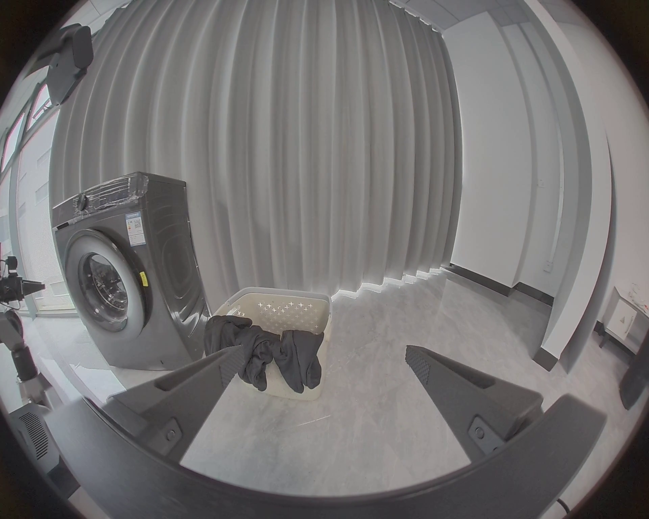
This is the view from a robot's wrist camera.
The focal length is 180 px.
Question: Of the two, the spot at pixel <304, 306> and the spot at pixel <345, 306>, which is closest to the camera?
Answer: The spot at pixel <304, 306>.

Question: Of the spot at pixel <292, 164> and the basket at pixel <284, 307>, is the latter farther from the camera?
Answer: Nope.

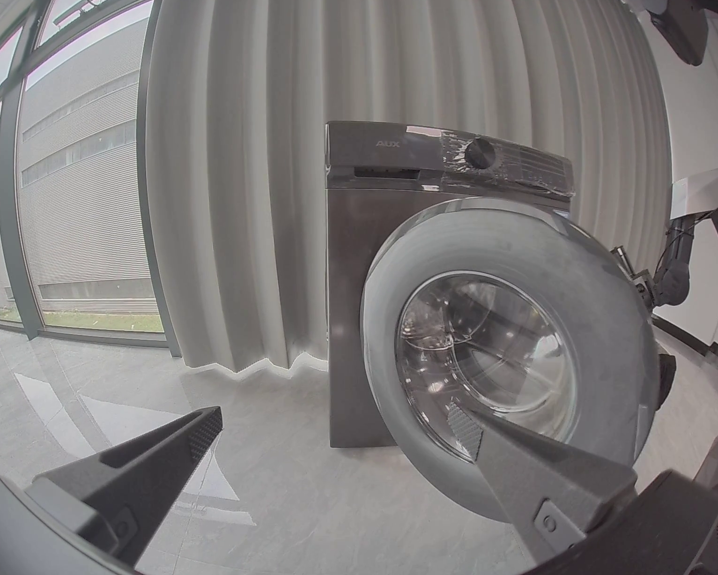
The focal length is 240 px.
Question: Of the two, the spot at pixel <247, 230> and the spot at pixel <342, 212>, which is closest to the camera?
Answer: The spot at pixel <342, 212>.

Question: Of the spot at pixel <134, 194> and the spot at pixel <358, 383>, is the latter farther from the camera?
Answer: Nope.

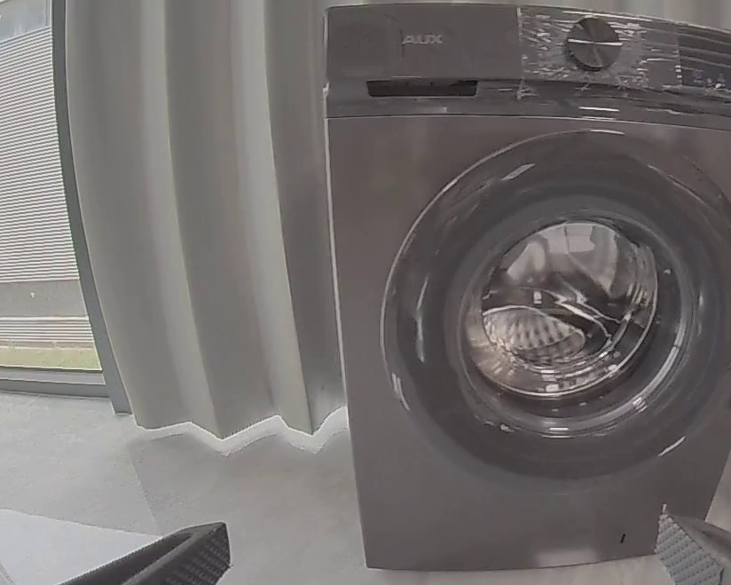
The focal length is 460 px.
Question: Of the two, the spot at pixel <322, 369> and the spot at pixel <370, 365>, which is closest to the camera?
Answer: The spot at pixel <370, 365>.

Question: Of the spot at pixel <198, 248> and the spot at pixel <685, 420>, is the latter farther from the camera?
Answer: Nope.

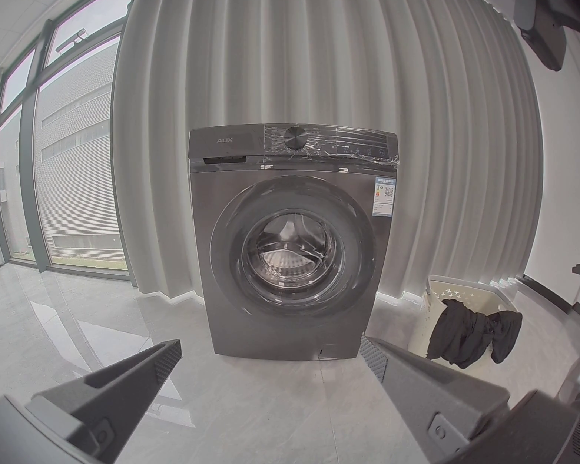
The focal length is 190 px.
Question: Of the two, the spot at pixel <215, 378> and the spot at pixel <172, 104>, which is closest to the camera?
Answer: The spot at pixel <215, 378>.

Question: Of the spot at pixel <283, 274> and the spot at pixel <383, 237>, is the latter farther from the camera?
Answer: Nope.

